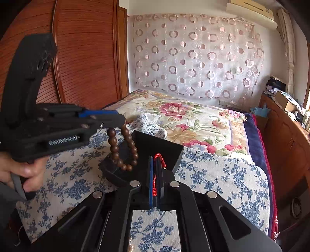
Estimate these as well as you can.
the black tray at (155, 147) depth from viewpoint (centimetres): 27.7
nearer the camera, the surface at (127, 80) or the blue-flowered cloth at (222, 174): blue-flowered cloth at (222, 174)
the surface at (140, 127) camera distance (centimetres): 75.4
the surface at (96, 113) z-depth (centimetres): 12.9
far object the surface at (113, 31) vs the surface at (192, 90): surface at (192, 90)
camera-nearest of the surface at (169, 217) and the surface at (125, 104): surface at (169, 217)
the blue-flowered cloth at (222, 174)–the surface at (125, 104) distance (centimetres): 105.2
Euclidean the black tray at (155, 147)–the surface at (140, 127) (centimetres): 48.9
